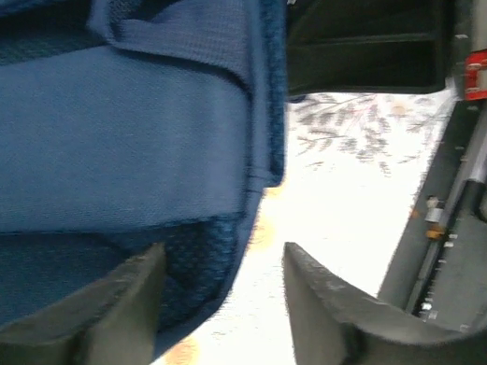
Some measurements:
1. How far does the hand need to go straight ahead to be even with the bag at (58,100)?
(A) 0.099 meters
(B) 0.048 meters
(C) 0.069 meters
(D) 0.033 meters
(D) 0.033 meters
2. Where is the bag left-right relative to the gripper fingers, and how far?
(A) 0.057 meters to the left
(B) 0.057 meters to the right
(A) 0.057 meters to the left
